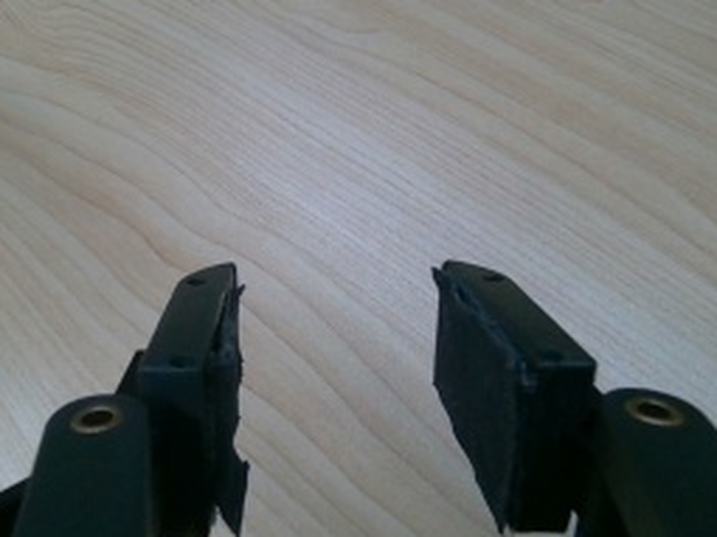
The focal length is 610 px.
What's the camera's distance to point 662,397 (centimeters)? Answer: It's roughly 7.4 cm from the lens.
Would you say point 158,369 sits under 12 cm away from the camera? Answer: yep
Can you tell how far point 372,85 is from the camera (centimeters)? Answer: Around 23.7 cm.
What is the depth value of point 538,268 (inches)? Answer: Depth: 7.8 in.
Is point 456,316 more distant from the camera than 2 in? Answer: yep
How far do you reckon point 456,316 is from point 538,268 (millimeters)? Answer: approx 109 mm
